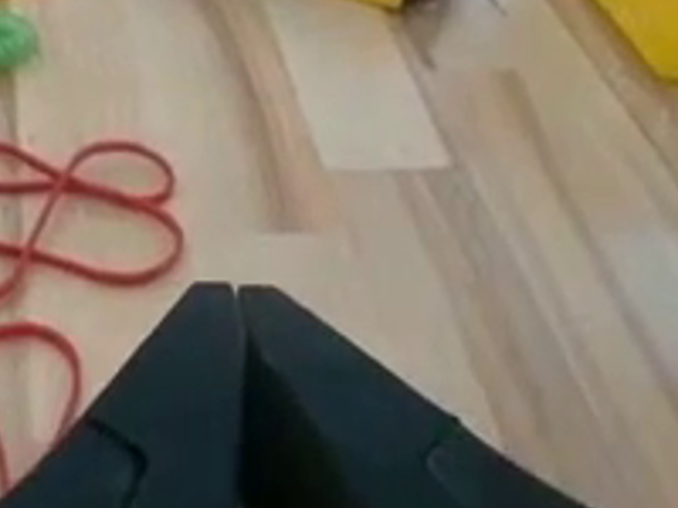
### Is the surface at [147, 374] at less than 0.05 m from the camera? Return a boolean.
false

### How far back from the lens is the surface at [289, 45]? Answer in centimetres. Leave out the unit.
38.6

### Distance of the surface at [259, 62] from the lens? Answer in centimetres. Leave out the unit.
37.6

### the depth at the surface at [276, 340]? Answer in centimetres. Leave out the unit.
9.2

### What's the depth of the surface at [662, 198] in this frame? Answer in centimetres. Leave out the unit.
36.3

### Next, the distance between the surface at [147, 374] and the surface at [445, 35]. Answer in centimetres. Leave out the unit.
34.2

